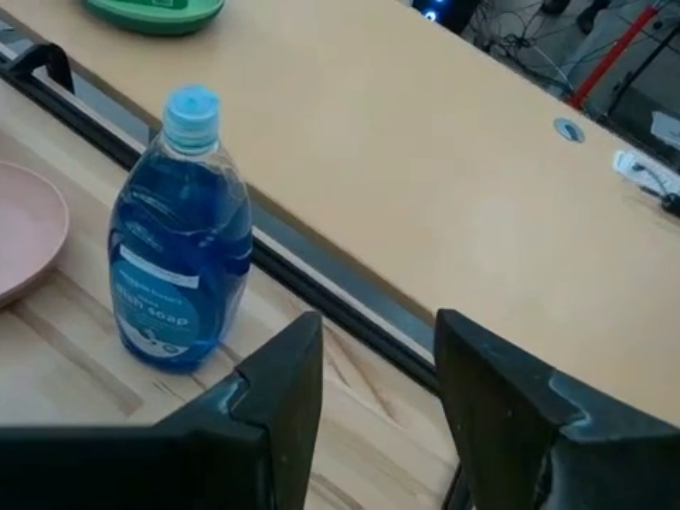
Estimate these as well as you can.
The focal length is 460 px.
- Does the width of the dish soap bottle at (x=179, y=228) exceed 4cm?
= yes
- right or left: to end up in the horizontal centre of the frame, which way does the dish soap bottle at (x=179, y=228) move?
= right
